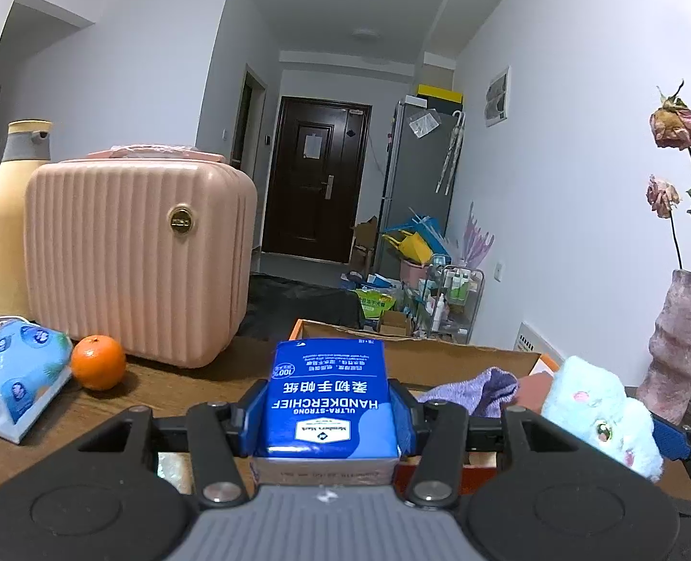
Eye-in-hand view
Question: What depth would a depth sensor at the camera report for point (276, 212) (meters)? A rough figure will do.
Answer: 4.7m

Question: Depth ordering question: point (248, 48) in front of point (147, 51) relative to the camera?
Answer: nope

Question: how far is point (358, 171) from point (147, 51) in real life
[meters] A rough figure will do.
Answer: 3.0m

